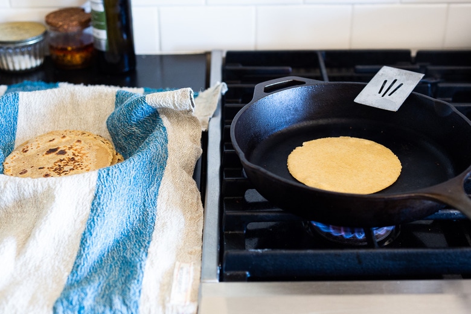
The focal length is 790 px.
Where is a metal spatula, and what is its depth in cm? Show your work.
Position in the image: (389, 88)
Edge pixels: (355, 102), (422, 73)
Span in the image = √((422 − 355)² + (102 − 73)²) = 73 px
True span ≈ 9.6 cm
Distance = focal length × true span / span in the image = 790 × 9.6 / 73 = 103.9 cm
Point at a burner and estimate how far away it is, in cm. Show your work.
Position in the image: (355, 233)
Edge pixels: (311, 227), (396, 236)
Span in the image = √((396 − 311)² + (236 − 227)²) = 85 px
True span ≈ 9.7 cm
Distance = focal length × true span / span in the image = 790 × 9.7 / 85 = 90.2 cm
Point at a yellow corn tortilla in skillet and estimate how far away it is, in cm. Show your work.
Position in the image: (344, 165)
Edge pixels: (287, 160), (401, 169)
Span in the image = √((401 − 287)² + (169 − 160)²) = 114 px
True span ≈ 14.1 cm
Distance = focal length × true span / span in the image = 790 × 14.1 / 114 = 97.7 cm
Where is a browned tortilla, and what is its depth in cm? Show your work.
Position in the image: (60, 155)
Edge pixels: (3, 162), (113, 148)
Span in the image = √((113 − 3)² + (162 − 148)²) = 111 px
True span ≈ 13.8 cm
Distance = focal length × true span / span in the image = 790 × 13.8 / 111 = 98.2 cm
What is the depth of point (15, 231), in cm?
86.9
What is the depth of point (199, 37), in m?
1.317
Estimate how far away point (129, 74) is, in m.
1.264
